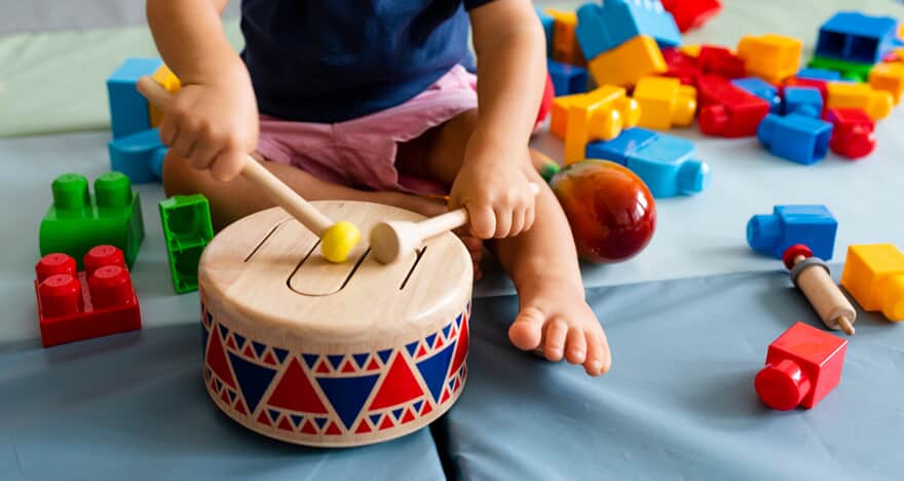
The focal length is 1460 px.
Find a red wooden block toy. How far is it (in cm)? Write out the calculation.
Position in the image: (84, 297)
Edges: (38, 304), (134, 289)
Apparent size = sqrt((134 - 38)^2 + (304 - 289)^2) = 97 px
True size: about 6.6 cm
Distance = focal length * true size / apparent size = 1460 * 6.6 / 97 = 99.3 cm
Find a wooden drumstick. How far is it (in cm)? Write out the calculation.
Position in the image: (278, 191)
Edges: (139, 80), (350, 251)
Apparent size = sqrt((350 - 139)^2 + (251 - 80)^2) = 272 px
True size: about 17.1 cm
Distance = focal length * true size / apparent size = 1460 * 17.1 / 272 = 91.8 cm
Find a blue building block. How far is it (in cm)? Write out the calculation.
Position in the image: (656, 160)
Edges: (592, 142), (709, 180)
Apparent size = sqrt((709 - 592)^2 + (180 - 142)^2) = 123 px
True size: about 10.5 cm
Distance = focal length * true size / apparent size = 1460 * 10.5 / 123 = 124.6 cm
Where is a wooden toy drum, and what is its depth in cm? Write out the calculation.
Position in the image: (332, 329)
Edges: (202, 315), (465, 345)
Apparent size = sqrt((465 - 202)^2 + (345 - 315)^2) = 265 px
True size: about 16.1 cm
Distance = focal length * true size / apparent size = 1460 * 16.1 / 265 = 88.7 cm
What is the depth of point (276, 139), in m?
1.172
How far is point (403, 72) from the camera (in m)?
1.168
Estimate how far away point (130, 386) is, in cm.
94.9
